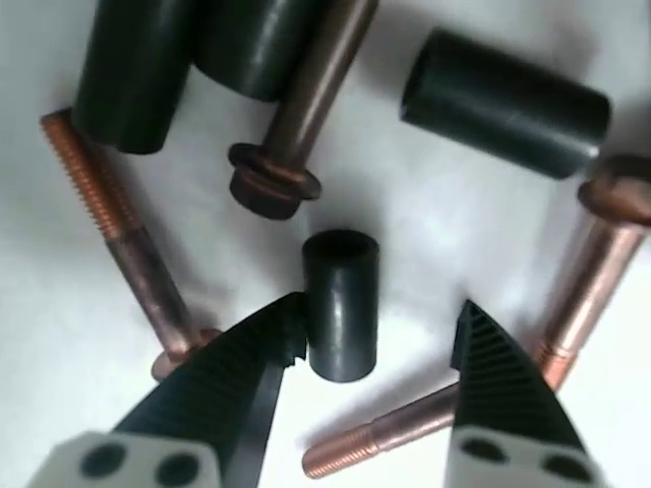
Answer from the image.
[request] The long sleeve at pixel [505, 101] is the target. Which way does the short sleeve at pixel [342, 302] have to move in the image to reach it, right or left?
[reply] right
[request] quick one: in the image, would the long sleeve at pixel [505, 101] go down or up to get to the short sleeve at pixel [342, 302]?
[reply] down
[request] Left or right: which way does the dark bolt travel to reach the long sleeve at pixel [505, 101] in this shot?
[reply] right
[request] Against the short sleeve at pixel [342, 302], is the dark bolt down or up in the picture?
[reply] up
